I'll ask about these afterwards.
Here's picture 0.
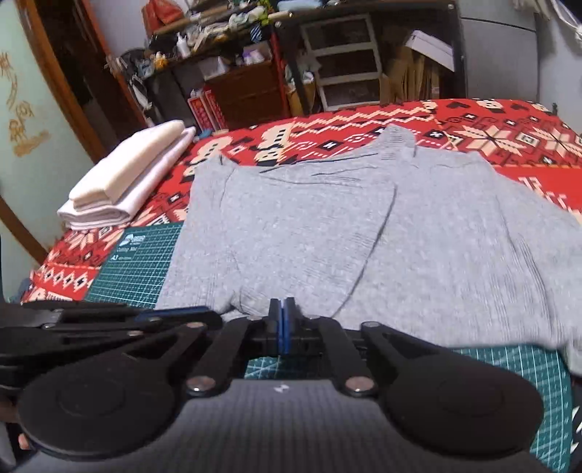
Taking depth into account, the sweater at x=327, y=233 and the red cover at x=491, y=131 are 28.2 cm apart.
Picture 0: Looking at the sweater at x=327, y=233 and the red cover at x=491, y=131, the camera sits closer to the sweater.
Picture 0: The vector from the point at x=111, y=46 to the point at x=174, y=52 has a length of 100.7 cm.
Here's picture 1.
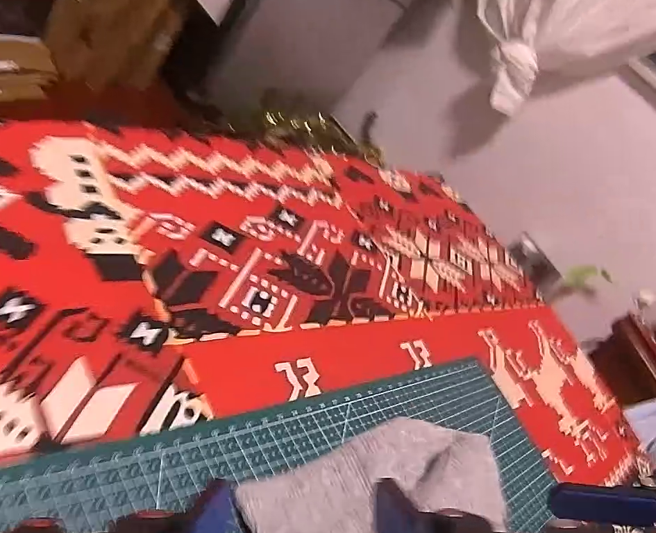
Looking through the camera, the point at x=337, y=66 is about 174.2 cm away.
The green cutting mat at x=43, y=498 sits 15.9 cm from the camera.
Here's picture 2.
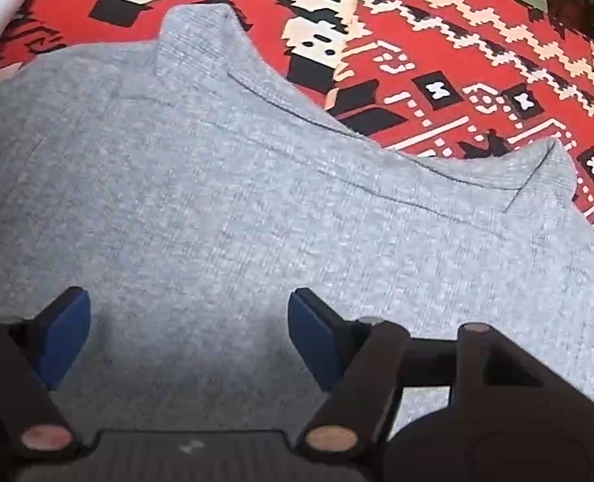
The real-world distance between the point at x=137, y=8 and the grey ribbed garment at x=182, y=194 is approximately 13.5 cm.
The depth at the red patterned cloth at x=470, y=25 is 32.8 cm.
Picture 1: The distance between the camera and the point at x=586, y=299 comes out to 128.7 cm.
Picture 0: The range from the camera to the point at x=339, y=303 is 16.7 cm.
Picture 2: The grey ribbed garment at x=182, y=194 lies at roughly 23.4 cm from the camera.
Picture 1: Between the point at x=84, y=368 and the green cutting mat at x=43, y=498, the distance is 6.9 cm.
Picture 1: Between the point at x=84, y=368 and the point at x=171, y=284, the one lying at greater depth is the point at x=171, y=284.
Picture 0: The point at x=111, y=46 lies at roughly 169.5 cm from the camera.
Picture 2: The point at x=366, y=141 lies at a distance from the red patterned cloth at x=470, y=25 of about 15.9 cm.
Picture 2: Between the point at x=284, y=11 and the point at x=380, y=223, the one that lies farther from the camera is the point at x=284, y=11.
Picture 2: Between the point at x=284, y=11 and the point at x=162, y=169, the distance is 14.1 cm.
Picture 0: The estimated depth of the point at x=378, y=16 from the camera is 113.4 cm.
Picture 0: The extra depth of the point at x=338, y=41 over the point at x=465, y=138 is 109.8 cm.
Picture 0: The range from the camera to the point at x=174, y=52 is 148.7 cm.
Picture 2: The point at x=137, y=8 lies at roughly 26.9 cm from the camera.
